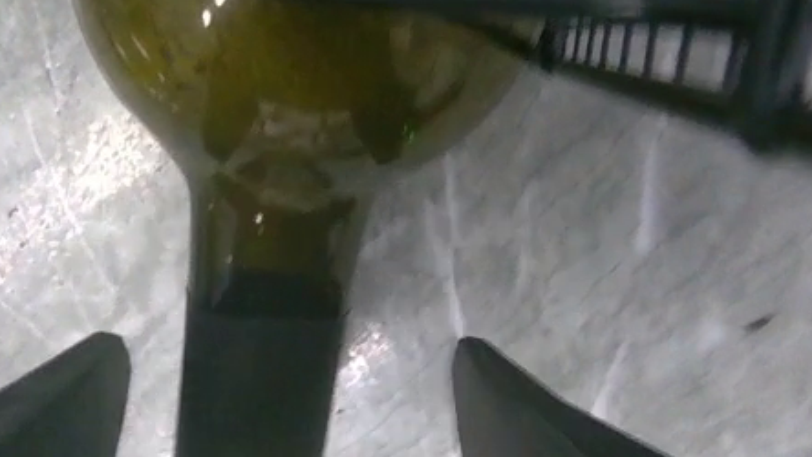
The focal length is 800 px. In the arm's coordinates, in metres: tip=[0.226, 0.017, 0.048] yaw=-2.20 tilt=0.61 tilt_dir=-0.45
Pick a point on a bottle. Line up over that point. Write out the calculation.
Bottle: pixel (299, 95)
Where the gripper would land: (285, 351)
Offset right in the image ≈ 0.008 m
Offset up in the image ≈ 0.050 m
Image right, in the arm's axes = (cos(yaw), sin(yaw)) = (cos(-2.20), sin(-2.20)) = (-0.589, -0.808)
Image up, in the arm's axes = (-sin(yaw), cos(yaw)) = (0.808, -0.589)
Move = offset right × image right + offset up × image up = 0.008 × (-0.589, -0.808) + 0.050 × (0.808, -0.589) = (0.036, -0.036) m
New position = tip + move = (0.226, 0.017) + (0.036, -0.036) = (0.262, -0.019) m
Distance to move = √(0.036² + (-0.036)²) = 0.051 m
Lined up already (within 0.02 m)? 0.051 ≥ 0.02, so no
